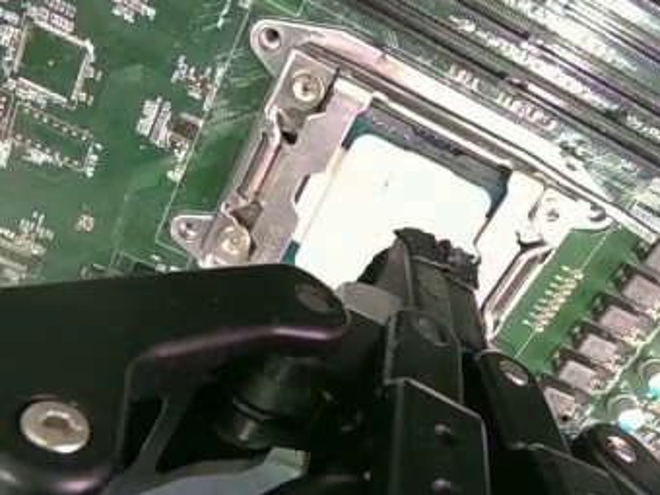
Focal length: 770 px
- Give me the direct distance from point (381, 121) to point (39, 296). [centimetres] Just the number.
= 12.1
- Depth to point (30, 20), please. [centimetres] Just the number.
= 19.2
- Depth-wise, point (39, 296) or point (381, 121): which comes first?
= point (39, 296)
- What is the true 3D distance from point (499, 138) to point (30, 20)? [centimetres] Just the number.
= 11.6
